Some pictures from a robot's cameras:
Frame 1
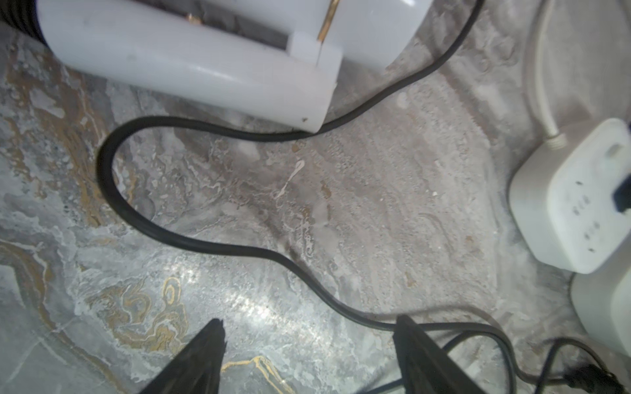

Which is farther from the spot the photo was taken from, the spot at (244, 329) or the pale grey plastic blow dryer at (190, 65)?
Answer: The spot at (244, 329).
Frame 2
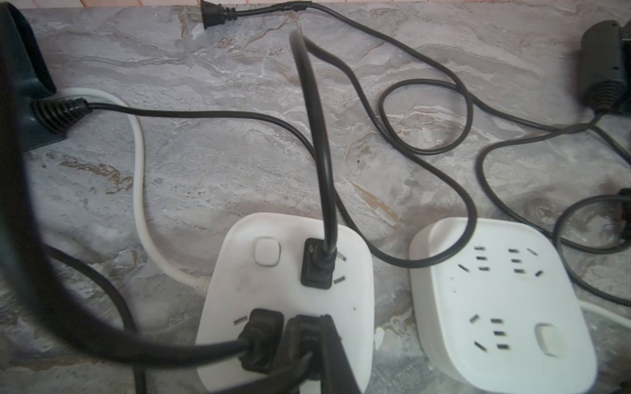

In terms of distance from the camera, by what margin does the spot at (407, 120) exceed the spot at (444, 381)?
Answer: 84 millimeters.
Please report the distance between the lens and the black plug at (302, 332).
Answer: 88 millimeters.
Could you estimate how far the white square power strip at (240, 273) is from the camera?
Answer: 128 millimeters.
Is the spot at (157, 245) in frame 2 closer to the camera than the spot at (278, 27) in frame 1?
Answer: No.
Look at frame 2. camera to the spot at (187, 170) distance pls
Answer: 183 millimeters.
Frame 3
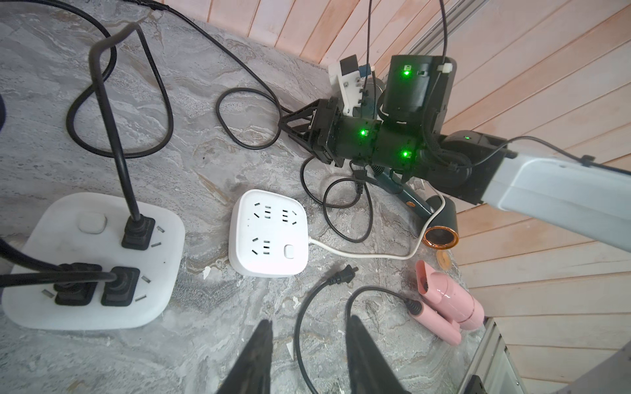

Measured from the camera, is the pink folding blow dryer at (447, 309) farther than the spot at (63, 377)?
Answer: Yes.
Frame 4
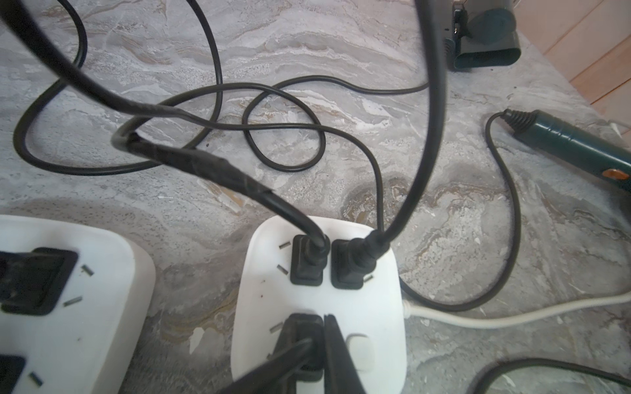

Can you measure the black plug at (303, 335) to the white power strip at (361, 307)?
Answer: 46 millimeters.
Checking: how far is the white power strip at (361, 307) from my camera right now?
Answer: 123 millimeters.
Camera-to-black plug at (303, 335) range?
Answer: 89 millimeters.
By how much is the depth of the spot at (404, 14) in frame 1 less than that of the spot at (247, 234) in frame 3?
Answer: 154 millimeters.
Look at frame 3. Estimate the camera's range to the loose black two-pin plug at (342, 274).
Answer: 321 millimeters.
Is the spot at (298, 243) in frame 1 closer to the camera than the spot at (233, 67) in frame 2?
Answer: Yes.
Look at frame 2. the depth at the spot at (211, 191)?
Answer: 178 millimeters.
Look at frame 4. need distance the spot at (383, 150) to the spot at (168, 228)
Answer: 195 millimeters.
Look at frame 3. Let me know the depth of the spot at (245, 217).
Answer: 253 millimeters.
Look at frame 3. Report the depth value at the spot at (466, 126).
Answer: 597 millimeters.
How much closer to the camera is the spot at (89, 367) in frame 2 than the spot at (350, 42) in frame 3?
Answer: 408 millimeters.
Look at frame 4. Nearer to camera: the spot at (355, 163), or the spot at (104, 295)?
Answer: The spot at (104, 295).
